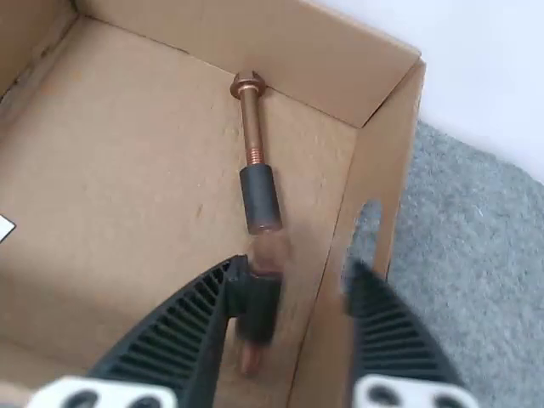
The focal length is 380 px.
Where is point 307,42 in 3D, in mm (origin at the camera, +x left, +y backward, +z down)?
(-13, -190, -80)

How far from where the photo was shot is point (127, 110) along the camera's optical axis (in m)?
0.207

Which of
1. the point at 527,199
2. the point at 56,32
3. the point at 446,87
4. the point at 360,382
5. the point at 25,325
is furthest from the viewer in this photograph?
the point at 527,199

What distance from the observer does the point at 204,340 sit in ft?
0.305

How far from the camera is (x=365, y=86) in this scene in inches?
8.04

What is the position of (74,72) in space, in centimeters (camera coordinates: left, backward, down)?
(11.0, -20.6, -7.0)

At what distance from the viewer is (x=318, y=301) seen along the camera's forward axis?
0.648 ft

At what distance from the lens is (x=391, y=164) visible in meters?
0.178

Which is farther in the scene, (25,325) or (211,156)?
(211,156)

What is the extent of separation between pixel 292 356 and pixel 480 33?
0.193m

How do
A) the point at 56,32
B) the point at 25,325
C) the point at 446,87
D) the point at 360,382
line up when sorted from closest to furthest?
1. the point at 360,382
2. the point at 25,325
3. the point at 56,32
4. the point at 446,87

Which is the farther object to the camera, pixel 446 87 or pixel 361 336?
pixel 446 87

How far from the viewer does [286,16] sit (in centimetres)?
18.0

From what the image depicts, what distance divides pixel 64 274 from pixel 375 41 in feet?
0.584

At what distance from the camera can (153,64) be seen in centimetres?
22.0

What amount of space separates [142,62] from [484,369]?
0.258 metres

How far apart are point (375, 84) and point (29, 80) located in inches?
7.04

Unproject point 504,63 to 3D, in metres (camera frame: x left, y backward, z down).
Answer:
(-0.124, -0.212, -0.078)

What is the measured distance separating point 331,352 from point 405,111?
0.378 ft

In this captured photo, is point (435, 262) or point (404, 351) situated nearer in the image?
point (404, 351)

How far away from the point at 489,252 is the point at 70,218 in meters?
0.239

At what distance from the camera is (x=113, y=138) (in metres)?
0.200

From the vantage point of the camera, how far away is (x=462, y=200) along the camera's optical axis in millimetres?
250
